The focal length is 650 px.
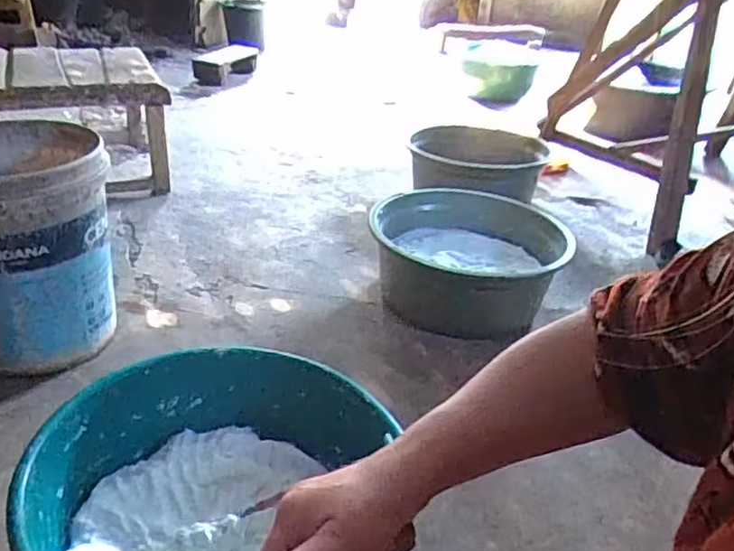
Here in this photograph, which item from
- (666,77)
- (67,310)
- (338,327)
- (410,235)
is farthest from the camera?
(666,77)

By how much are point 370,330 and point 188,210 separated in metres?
0.724

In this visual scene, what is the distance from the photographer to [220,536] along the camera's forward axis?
0.740 meters

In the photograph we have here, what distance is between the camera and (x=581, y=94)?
1.865m

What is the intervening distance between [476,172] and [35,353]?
1.083 meters

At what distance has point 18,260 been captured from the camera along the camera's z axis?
3.207ft

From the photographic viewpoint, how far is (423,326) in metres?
1.370

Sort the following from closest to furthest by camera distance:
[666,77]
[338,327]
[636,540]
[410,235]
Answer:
1. [636,540]
2. [338,327]
3. [410,235]
4. [666,77]

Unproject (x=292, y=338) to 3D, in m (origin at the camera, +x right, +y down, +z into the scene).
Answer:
(-0.146, 0.123, 1.275)

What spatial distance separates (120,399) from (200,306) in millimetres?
504

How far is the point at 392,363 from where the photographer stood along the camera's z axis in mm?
1217

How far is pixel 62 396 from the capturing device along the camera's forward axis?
1025 millimetres

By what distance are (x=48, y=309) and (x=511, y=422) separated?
34.71 inches

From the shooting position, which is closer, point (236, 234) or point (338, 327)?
point (338, 327)

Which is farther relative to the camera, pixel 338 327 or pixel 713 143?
pixel 713 143

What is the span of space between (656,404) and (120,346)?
99.8cm

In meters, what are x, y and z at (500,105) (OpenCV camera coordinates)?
(0.566, -0.727, 2.840)

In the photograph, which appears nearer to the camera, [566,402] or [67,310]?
[566,402]

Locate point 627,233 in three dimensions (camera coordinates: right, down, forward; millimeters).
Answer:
(694, -113, 1815)

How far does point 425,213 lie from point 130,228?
0.766 meters

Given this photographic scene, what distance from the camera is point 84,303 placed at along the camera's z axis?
109.2 centimetres

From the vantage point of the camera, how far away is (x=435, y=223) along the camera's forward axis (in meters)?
1.499

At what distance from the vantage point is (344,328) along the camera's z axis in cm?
132.5
